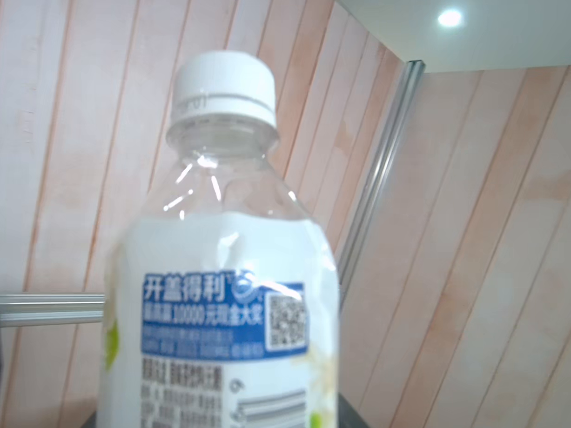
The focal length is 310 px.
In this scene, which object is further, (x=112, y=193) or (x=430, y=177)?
(x=430, y=177)

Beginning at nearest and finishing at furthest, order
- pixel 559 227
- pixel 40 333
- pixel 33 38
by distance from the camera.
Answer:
pixel 33 38 → pixel 40 333 → pixel 559 227

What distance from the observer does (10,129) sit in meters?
0.298

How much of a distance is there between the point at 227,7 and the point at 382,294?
649mm

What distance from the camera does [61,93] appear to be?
329mm

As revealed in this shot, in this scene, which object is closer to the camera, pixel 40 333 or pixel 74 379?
pixel 40 333

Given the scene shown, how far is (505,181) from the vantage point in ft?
2.301

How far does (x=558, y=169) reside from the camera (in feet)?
2.169

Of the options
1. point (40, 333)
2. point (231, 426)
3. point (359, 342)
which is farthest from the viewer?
point (359, 342)

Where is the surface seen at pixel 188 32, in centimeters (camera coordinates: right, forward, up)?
(-13.6, 42.6, 23.4)

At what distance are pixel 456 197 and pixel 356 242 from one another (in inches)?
8.56

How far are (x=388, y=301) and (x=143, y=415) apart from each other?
79.1cm

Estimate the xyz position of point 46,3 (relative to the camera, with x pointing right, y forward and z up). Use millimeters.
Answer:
(-257, 303, 213)

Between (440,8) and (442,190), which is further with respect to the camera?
(442,190)

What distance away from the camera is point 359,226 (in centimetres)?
81.9

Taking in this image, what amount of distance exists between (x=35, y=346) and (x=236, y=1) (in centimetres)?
53.5

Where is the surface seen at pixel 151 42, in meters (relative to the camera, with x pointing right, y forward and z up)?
(-0.177, 0.392, 0.210)

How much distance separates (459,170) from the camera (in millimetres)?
747

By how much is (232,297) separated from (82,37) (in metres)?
0.411

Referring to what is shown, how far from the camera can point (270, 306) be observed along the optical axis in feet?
0.214

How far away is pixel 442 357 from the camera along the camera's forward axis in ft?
2.337

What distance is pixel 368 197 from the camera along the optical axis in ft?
2.679

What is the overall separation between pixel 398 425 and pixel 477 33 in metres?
0.747
